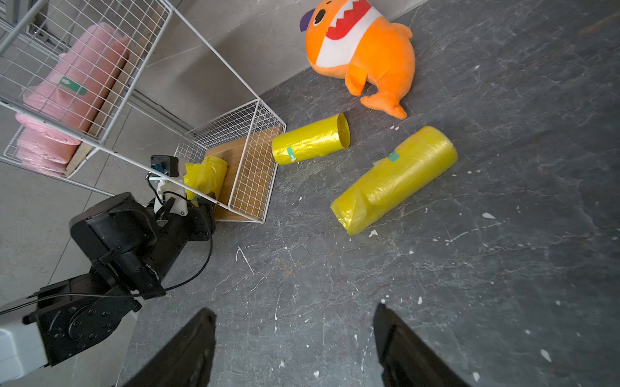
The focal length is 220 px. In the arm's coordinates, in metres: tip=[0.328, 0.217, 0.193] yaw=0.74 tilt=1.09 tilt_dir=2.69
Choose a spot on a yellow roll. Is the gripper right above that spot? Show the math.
Yellow roll: at (423, 157)
Spot straight below the gripper: (401, 321)
Gap right in the picture ≈ 0.062 m
Gap up in the picture ≈ 0.137 m
Picture right, in the arm's axes = (cos(yaw), sin(yaw)) = (cos(0.74), sin(0.74)) = (0.738, 0.674)
Picture up, in the arm's axes = (-sin(yaw), cos(yaw)) = (-0.674, 0.738)
Move = gap right * picture right + gap up * picture up = 0.062 * (0.738, 0.674) + 0.137 * (-0.674, 0.738) = (-0.047, 0.143) m
New position = tip + move = (0.328, 0.217) + (-0.047, 0.143) = (0.281, 0.360) m
Length of the move = sqrt((-0.047)^2 + 0.143^2) = 0.151 m
Lined up (within 0.02 m)? 0.151 >= 0.02, so no
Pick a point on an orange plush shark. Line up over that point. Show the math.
Orange plush shark: at (358, 47)
Spot straight below the gripper: (401, 321)
Gap right in the picture ≈ 0.027 m (as if seen from straight overhead; perspective puts the point's pixel left of the landing spot)
Gap up in the picture ≈ 0.319 m
Picture right, in the arm's axes = (cos(yaw), sin(yaw)) = (cos(0.74), sin(0.74)) = (0.738, 0.674)
Picture up, in the arm's axes = (-sin(yaw), cos(yaw)) = (-0.674, 0.738)
Move = gap right * picture right + gap up * picture up = 0.027 * (0.738, 0.674) + 0.319 * (-0.674, 0.738) = (-0.195, 0.254) m
New position = tip + move = (0.328, 0.217) + (-0.195, 0.254) = (0.133, 0.471) m
Length of the move = sqrt((-0.195)^2 + 0.254^2) = 0.320 m
Lined up already (within 0.02 m)? 0.320 >= 0.02, so no
